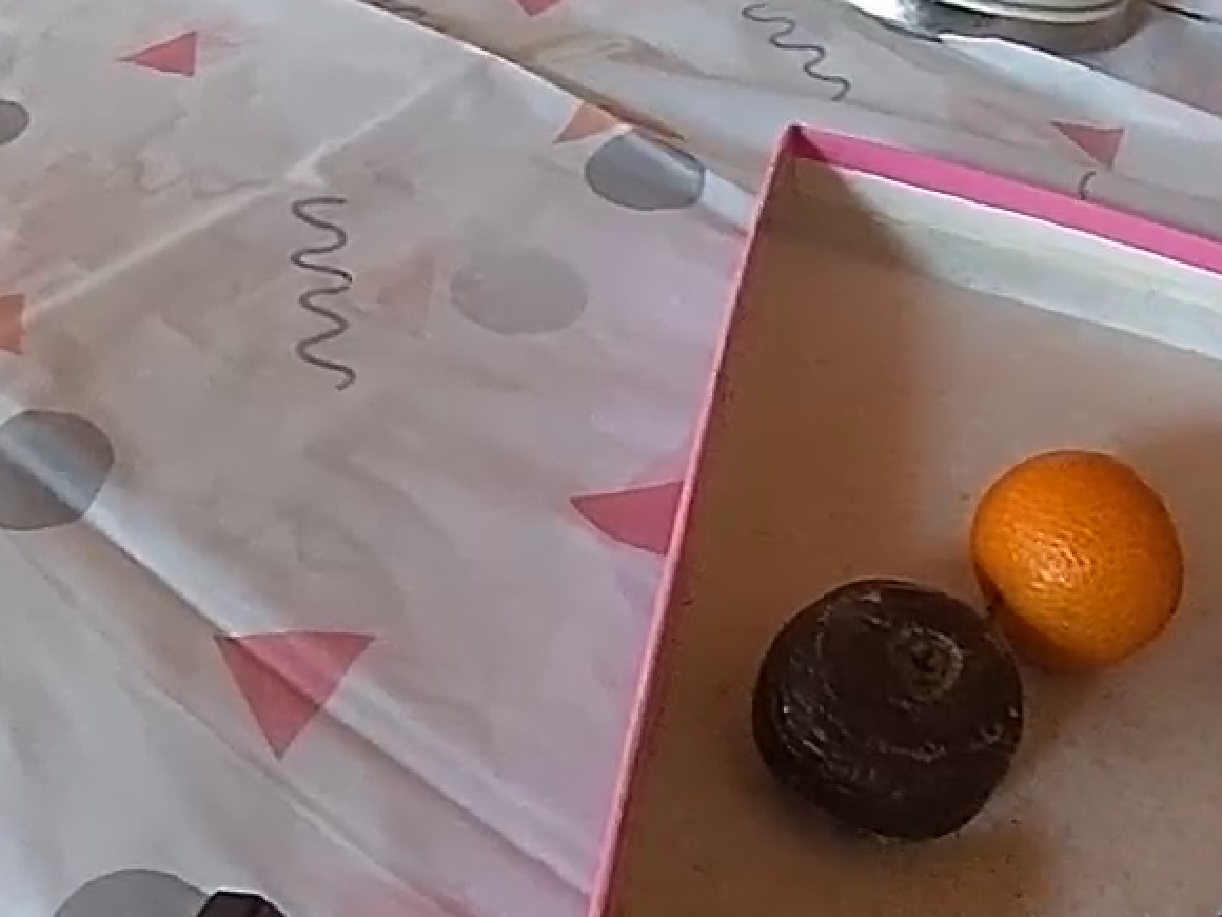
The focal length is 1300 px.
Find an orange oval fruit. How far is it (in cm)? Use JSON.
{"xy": [1077, 570], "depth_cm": 20.9}
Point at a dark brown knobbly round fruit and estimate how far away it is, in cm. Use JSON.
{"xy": [890, 694], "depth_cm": 19.2}
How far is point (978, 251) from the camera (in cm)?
30.7
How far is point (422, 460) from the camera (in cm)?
23.9
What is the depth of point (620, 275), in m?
0.292
